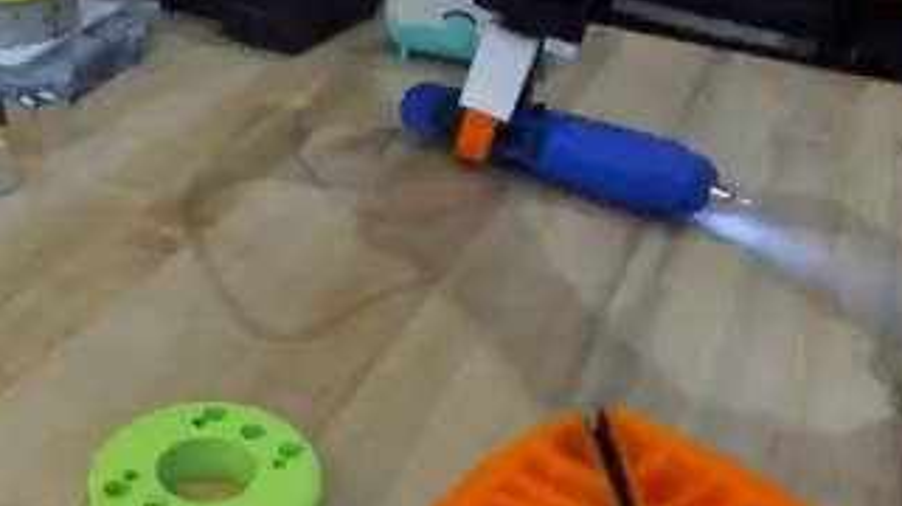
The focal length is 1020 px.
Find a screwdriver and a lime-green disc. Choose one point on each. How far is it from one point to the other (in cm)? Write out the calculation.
Screwdriver: at (616, 164), depth ~ 62.4 cm
Lime-green disc: at (203, 476), depth ~ 41.3 cm
Difference across the image ~ 28.2 cm
Depth difference = 62.4 - 41.3 = 21.1 cm
Total distance = sqrt(difference across the image**2 + depth difference**2) = sqrt(28.2**2 + 21.1**2) = 35.2 cm
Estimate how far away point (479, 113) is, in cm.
62.3
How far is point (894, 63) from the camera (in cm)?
158.3
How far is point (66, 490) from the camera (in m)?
0.405
